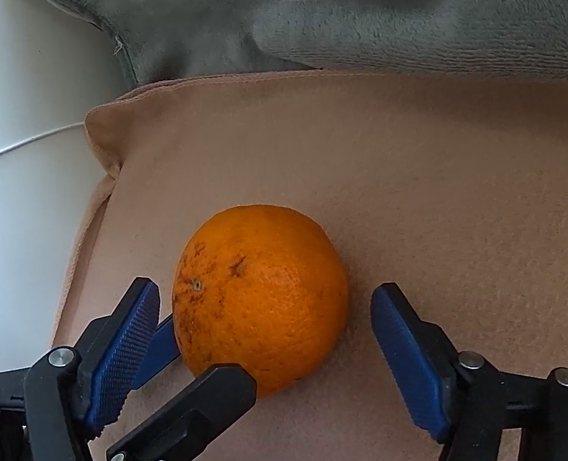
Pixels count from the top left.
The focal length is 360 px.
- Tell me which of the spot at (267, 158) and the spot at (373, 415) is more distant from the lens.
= spot at (267, 158)
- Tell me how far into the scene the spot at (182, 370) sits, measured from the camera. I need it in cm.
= 17.8
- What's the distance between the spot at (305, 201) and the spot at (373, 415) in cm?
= 9.7
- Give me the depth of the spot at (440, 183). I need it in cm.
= 12.9
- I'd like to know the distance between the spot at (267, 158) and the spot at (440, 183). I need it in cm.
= 8.9
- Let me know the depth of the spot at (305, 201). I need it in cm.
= 16.4
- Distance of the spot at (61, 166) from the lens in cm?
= 24.0
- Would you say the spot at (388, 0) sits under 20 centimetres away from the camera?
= yes
